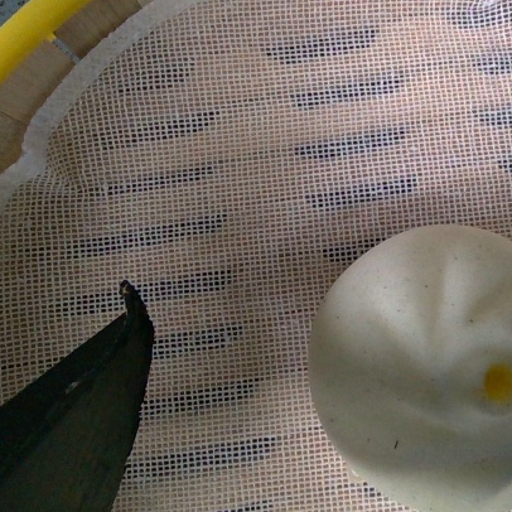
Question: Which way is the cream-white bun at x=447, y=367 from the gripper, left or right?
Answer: right

